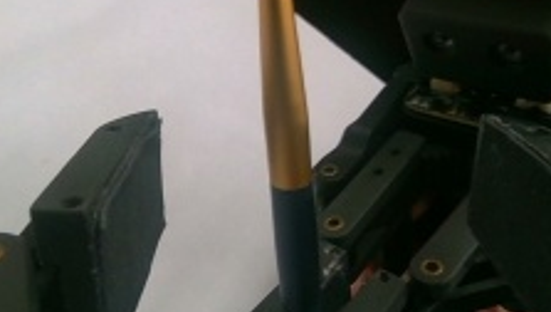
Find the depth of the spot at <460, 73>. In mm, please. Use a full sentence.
The spot at <460, 73> appears at a camera distance of 160 millimeters.
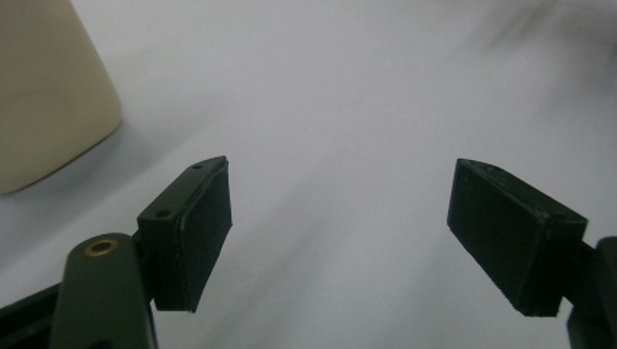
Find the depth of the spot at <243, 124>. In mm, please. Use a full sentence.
The spot at <243, 124> appears at a camera distance of 205 millimeters.
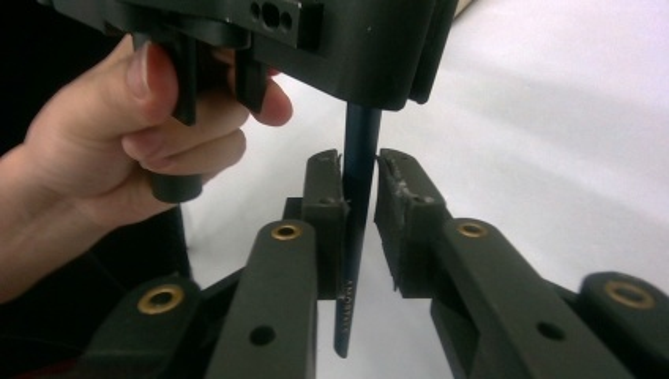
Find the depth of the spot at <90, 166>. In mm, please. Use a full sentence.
The spot at <90, 166> appears at a camera distance of 148 millimeters.
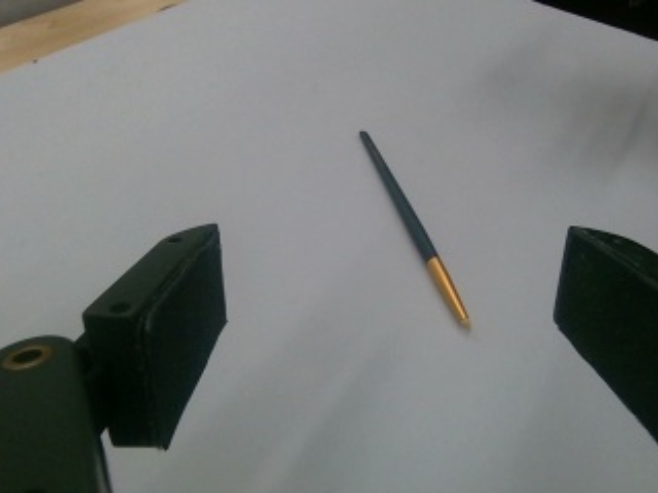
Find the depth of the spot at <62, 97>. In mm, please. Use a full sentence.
The spot at <62, 97> appears at a camera distance of 295 millimeters.
